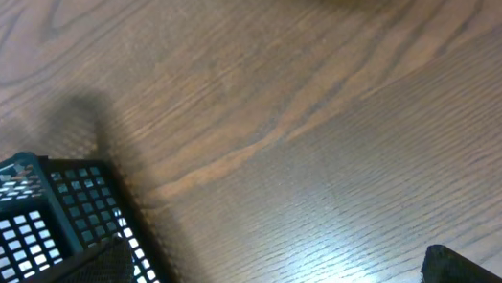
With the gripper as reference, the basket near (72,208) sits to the left.
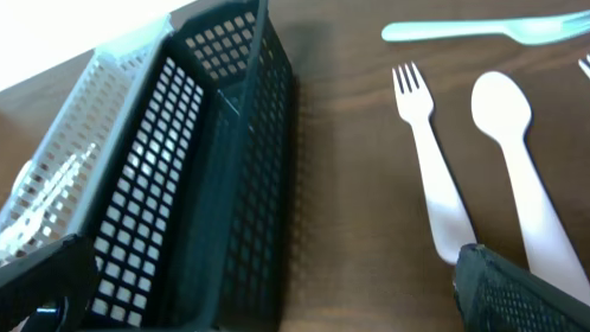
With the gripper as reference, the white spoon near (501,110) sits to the right.
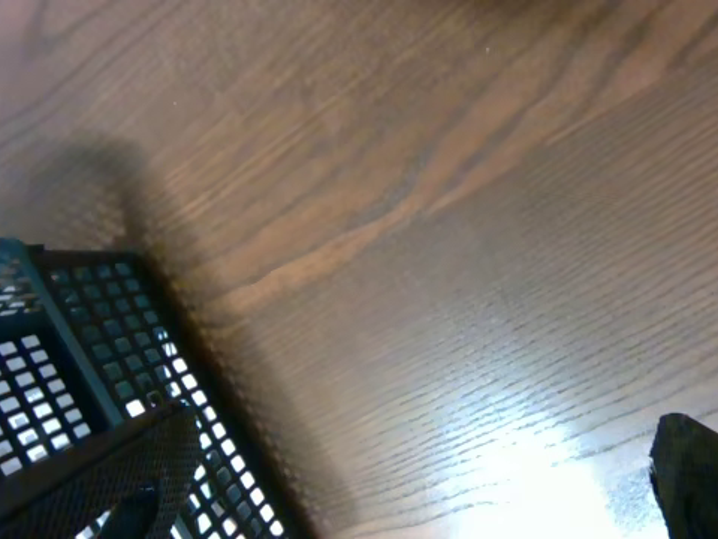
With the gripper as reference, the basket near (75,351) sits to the left.
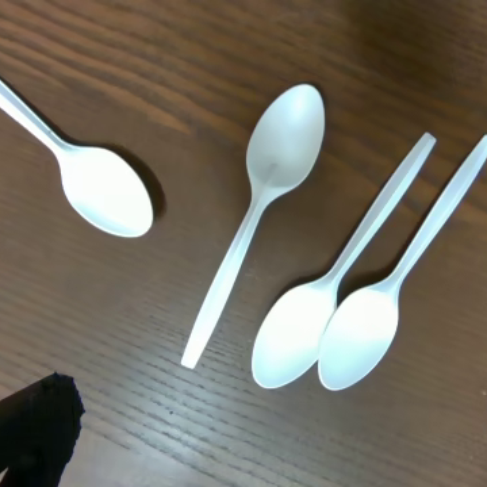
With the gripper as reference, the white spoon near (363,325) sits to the right.
